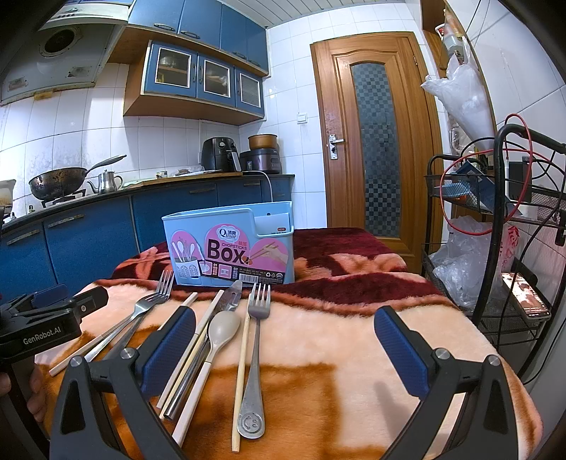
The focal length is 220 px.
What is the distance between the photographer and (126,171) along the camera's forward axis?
996 millimetres

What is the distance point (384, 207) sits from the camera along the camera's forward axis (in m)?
1.332

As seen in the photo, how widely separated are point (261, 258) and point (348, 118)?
1.374 metres

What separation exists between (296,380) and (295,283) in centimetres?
15.8

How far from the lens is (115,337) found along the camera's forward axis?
0.555 feet

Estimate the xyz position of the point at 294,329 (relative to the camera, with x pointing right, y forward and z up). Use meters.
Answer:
(0.010, 0.192, -0.078)

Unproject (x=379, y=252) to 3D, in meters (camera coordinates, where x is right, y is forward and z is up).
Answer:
(0.173, 0.368, -0.012)

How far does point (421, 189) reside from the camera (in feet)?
3.858

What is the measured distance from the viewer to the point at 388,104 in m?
1.097

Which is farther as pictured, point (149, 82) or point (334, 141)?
point (334, 141)

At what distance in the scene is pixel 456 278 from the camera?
0.293m

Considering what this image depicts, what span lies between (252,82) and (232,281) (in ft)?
5.821

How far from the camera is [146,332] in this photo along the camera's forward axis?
185 millimetres

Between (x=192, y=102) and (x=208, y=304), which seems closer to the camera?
(x=208, y=304)

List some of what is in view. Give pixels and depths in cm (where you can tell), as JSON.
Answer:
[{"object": "wooden door", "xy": [374, 141], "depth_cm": 122.5}, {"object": "chopstick", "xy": [241, 368], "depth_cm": 14.3}, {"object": "smiley-handled fork", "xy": [255, 350], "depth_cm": 16.4}, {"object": "wire rack", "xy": [491, 253]}, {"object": "beige spoon", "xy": [216, 346], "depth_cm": 16.5}, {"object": "knife", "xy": [232, 297], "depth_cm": 25.1}]

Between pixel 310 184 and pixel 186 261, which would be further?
pixel 310 184

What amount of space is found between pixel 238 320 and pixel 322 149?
5.010ft

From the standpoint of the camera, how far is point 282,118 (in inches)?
60.76
